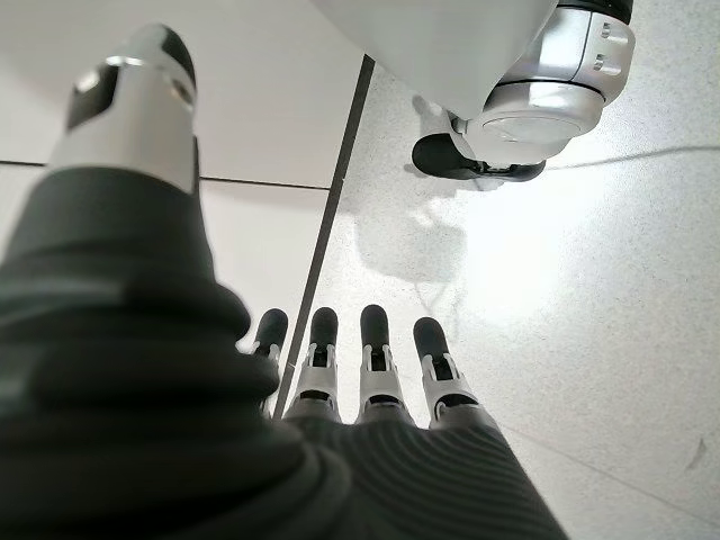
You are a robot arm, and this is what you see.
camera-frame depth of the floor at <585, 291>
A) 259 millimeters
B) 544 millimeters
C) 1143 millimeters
B)

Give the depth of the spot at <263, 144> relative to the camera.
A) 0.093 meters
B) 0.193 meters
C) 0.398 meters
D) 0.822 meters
C)

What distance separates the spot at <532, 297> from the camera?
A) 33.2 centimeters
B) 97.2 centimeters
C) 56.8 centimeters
C)

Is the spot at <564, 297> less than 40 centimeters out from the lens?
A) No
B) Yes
A)

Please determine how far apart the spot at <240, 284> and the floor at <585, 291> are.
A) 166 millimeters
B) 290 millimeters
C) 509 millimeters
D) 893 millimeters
C)

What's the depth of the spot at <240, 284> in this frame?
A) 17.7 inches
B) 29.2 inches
A)

